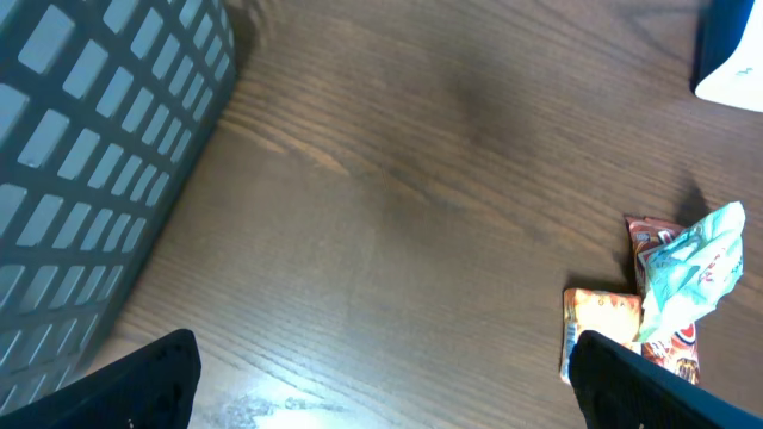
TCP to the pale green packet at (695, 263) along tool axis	7 inches
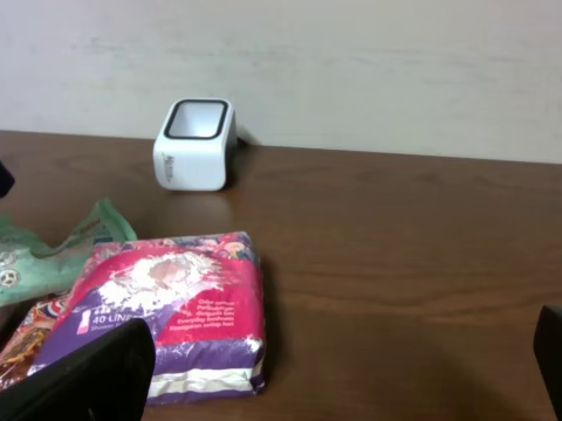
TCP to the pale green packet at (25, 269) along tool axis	6 inches
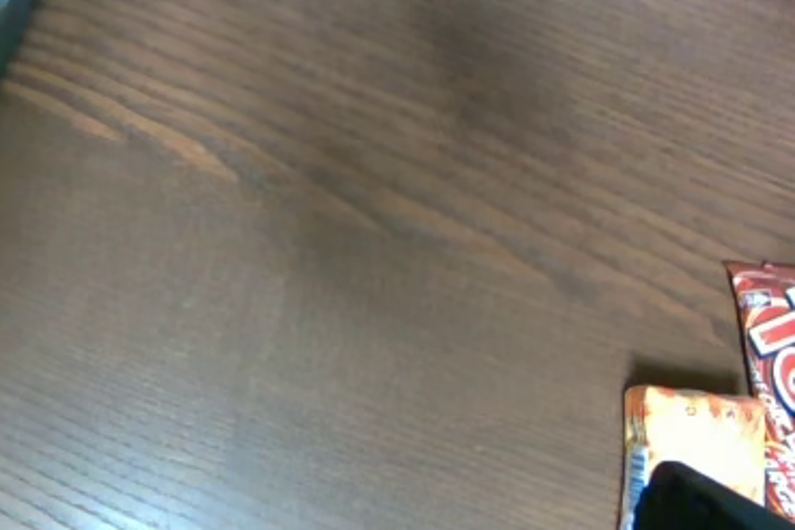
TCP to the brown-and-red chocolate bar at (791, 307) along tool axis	9 inches
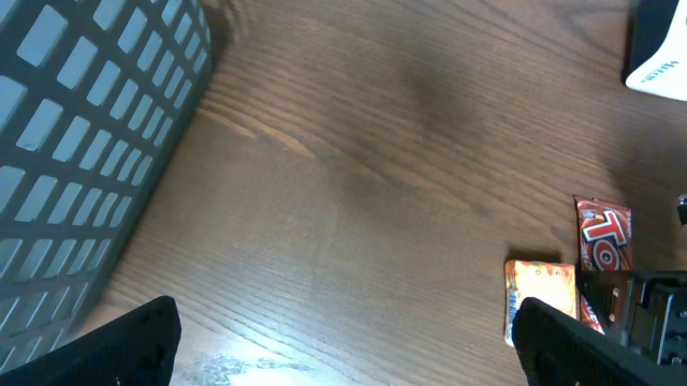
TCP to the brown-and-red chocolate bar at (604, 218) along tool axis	9 inches
